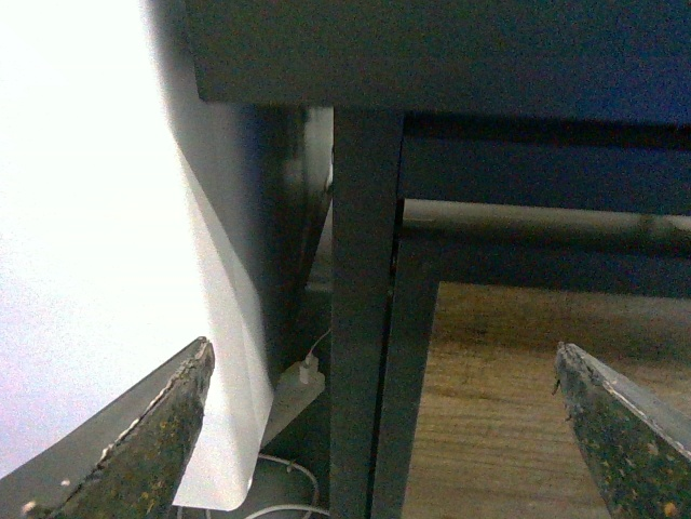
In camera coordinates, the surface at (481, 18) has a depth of 5.7 inches.
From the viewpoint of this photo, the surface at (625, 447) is 3.0 inches away.
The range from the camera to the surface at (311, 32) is 6.0 inches.
